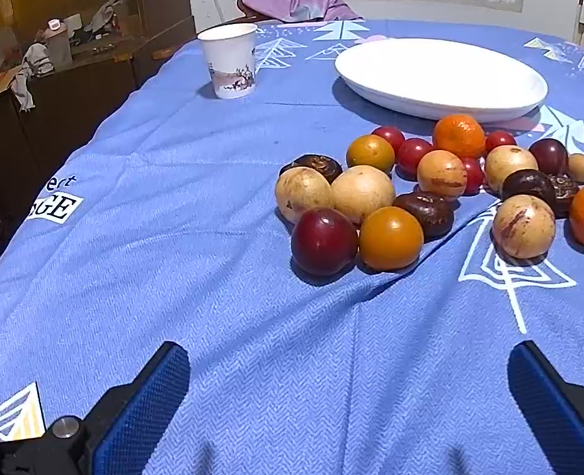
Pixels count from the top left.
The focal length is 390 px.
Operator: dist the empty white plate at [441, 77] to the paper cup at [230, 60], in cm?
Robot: 26.7 centimetres
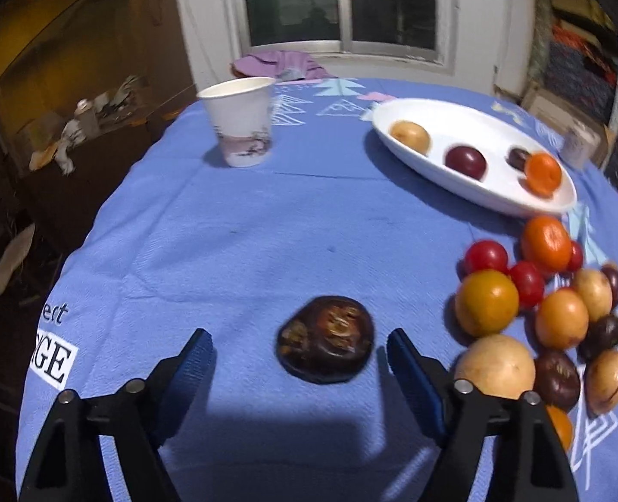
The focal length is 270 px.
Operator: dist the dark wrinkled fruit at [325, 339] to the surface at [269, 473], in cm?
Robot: 6.8 centimetres
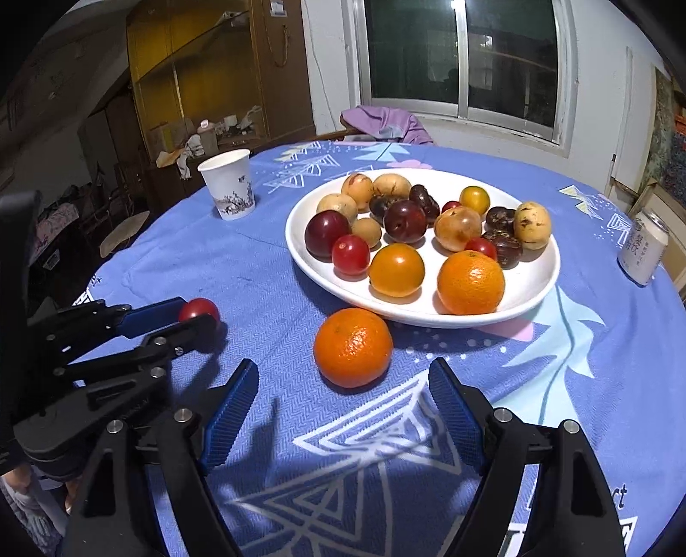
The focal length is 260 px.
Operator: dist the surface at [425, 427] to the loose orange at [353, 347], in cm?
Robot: 6.2 centimetres
